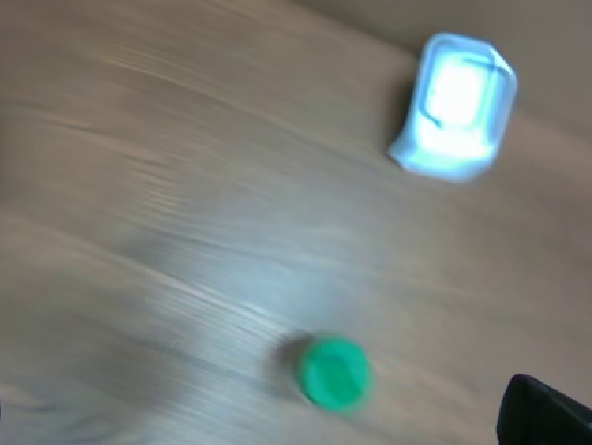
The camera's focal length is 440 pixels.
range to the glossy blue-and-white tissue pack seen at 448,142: 0.48 metres
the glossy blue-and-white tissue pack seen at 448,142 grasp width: 0.11 metres
